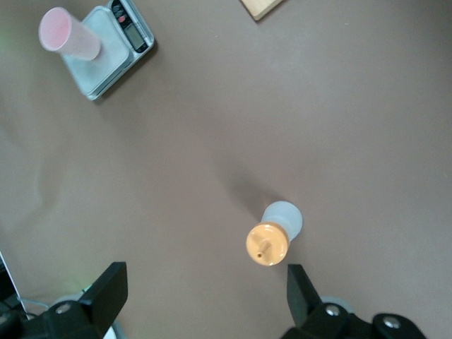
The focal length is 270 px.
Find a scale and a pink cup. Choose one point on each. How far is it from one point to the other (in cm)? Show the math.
Scale: pixel (123, 31), depth ≈ 57.2 cm
Pink cup: pixel (63, 35), depth ≈ 49.7 cm
Offset across the image ≈ 9.3 cm
Depth offset = 57.2 − 49.7 = 7.5 cm
Distance = √(offset across the image² + depth offset²) = √(9.3² + 7.5²) = 11.9 cm
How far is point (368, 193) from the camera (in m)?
0.452
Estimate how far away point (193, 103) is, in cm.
54.9
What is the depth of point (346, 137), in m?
0.460
